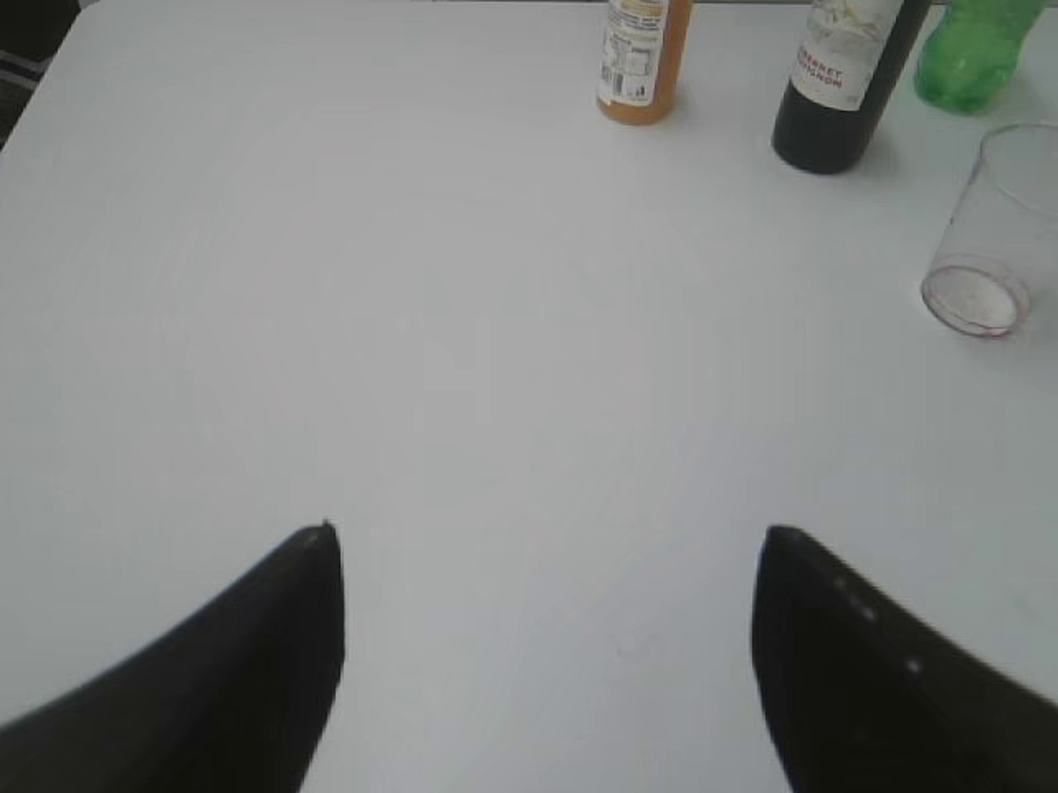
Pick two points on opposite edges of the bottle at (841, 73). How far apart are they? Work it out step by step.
Physical size ≈ 5.7 cm
Endpoints: (797, 54), (888, 94)
Apparent size = sqrt((888 - 797)^2 + (94 - 54)^2) = 99 px
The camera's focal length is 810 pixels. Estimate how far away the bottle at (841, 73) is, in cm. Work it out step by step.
Distance from the camera = focal length * physical size / apparent size = 810 * 5.7 / 99 = 46.6 cm
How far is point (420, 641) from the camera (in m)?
0.321
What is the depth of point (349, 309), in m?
0.432
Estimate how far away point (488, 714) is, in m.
0.305
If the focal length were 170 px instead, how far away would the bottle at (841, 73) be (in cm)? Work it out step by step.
Distance from the camera = focal length * physical size / apparent size = 170 * 5.7 / 99 = 9.8 cm
